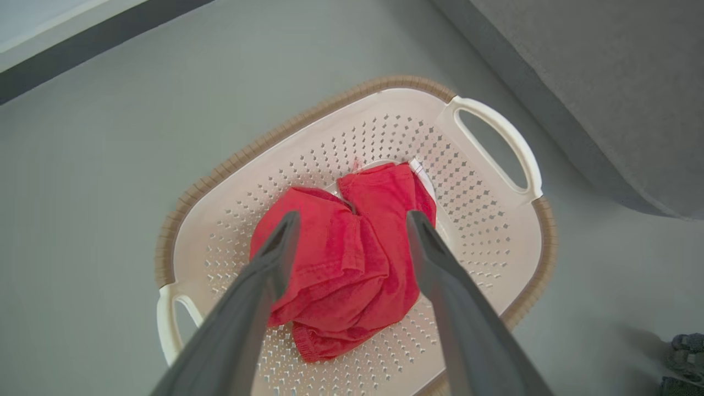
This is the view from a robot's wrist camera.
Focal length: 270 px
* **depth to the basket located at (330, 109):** 238 mm
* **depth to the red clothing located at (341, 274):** 262 mm
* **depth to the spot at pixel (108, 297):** 310 mm
